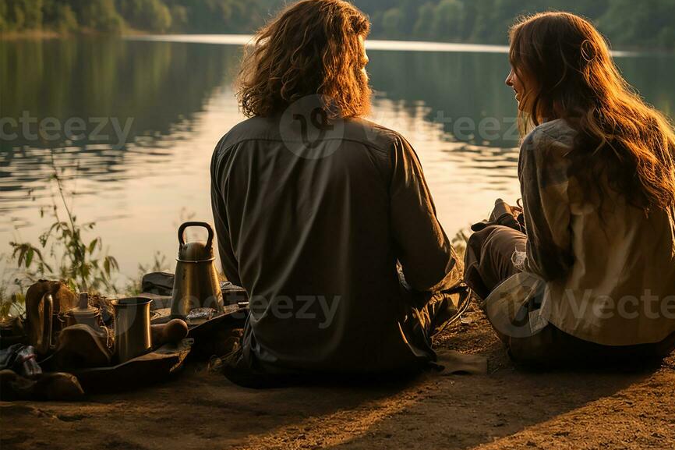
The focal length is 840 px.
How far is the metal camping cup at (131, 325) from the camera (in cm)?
328.5
